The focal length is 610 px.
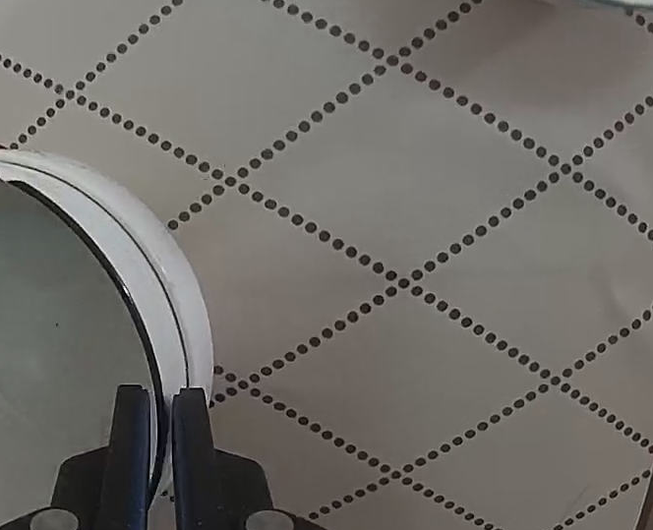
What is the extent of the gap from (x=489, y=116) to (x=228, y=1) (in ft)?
0.29

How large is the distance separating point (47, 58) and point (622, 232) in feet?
0.66

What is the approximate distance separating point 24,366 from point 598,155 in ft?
0.60

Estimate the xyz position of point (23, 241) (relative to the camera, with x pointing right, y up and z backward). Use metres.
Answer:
(-0.077, 0.006, -0.141)

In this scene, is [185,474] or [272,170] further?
[272,170]

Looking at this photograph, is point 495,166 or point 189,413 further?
point 495,166

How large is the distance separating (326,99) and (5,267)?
107mm

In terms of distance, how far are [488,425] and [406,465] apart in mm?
31

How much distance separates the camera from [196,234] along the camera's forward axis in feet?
0.63

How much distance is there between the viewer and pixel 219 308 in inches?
7.78

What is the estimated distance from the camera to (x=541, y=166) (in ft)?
0.59

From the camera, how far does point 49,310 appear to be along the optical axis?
14.7 cm

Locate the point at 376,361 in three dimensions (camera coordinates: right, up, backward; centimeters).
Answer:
(1.7, -3.1, -19.7)

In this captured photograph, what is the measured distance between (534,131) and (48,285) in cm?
14.9

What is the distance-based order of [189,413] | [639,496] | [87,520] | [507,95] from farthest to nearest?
[639,496] → [507,95] → [189,413] → [87,520]

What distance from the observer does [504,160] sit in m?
0.18

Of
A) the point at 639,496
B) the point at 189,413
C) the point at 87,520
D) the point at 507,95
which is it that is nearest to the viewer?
the point at 87,520

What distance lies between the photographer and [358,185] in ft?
0.61

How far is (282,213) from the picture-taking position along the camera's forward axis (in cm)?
19.0

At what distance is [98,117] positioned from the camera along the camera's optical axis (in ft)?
0.61

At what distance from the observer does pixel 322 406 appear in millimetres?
202

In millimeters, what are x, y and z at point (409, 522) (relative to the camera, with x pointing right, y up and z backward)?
(35, -93, -209)

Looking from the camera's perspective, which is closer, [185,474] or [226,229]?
[185,474]
